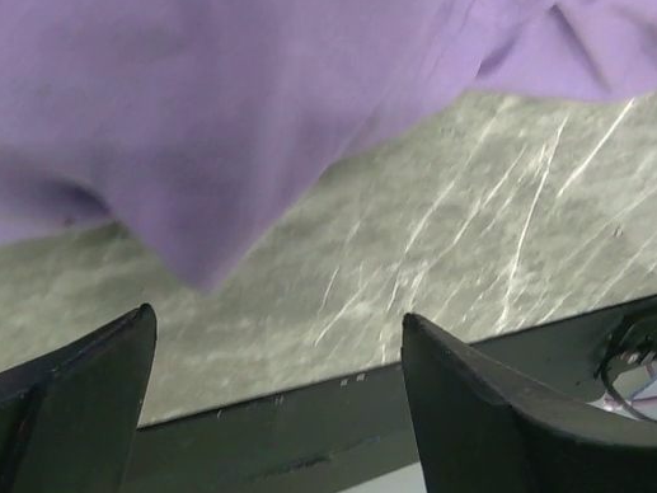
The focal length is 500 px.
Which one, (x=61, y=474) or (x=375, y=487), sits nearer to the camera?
(x=61, y=474)

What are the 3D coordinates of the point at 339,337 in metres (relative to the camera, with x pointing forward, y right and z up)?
(0.262, 0.006, -0.048)

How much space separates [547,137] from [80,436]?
0.778 feet

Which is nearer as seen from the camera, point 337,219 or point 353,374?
point 337,219

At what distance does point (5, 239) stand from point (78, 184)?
0.129 feet

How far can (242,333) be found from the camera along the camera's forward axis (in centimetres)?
22.7

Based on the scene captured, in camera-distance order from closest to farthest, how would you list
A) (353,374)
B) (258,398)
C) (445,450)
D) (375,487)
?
1. (445,450)
2. (258,398)
3. (353,374)
4. (375,487)

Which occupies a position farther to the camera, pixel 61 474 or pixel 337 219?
pixel 337 219

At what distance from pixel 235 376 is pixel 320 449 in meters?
0.098

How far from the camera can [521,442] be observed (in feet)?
0.233

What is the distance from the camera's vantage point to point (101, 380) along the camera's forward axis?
10.5 cm

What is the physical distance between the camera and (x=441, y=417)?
4.29 inches

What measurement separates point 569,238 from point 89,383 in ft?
0.951

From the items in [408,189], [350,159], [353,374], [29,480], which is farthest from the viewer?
[353,374]

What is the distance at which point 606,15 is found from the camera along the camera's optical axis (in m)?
0.188

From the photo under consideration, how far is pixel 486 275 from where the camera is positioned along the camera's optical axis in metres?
0.291

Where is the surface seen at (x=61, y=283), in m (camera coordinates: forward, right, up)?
(0.172, -0.096, -0.013)

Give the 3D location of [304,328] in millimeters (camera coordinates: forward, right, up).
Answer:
(245, -12, -41)

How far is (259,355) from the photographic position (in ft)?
0.789

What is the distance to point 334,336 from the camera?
259 mm

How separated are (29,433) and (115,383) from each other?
37 mm

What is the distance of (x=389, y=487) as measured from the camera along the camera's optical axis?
0.385 meters

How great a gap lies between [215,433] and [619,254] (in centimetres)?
29.1
